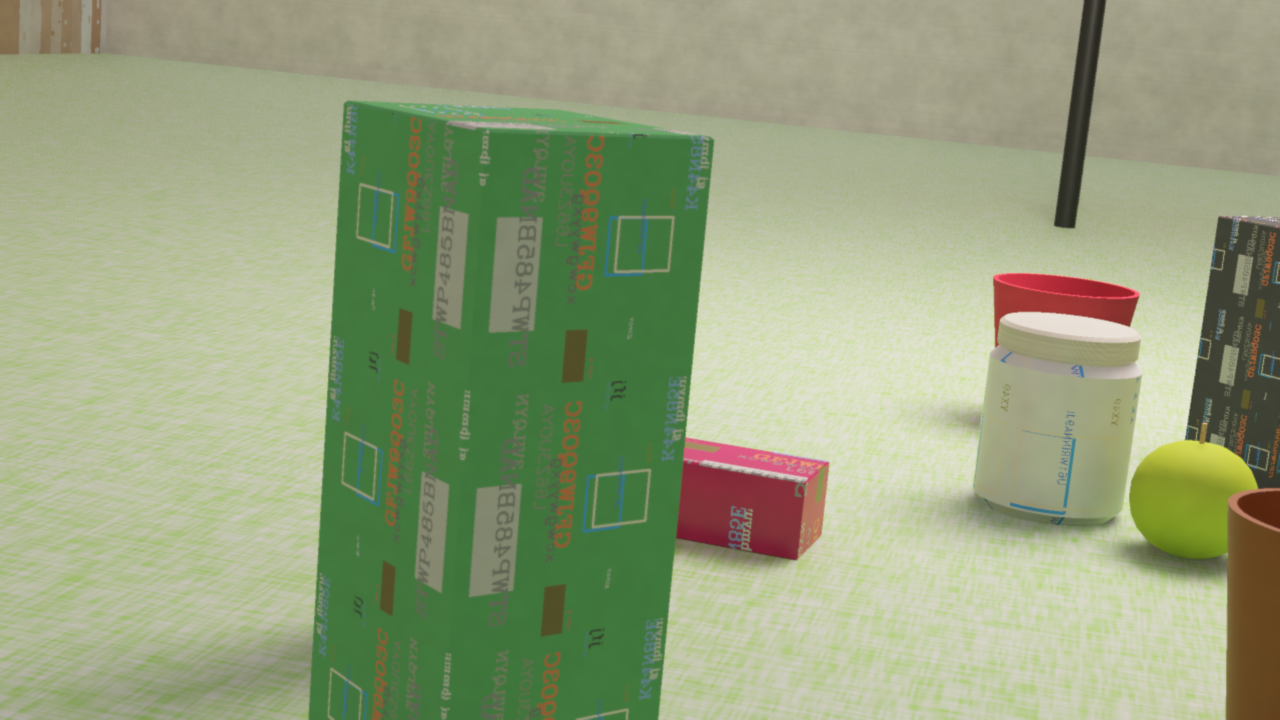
### How far is pixel (975, 369) from where the picture was taken?
53.2 in

### Which one is closer to the lens, pixel (1265, 609) or the jar seen at (1058, 419), in this image?
Pixel (1265, 609)

### If I'm looking through this camera, how far away is pixel (203, 634)?
26.8 in

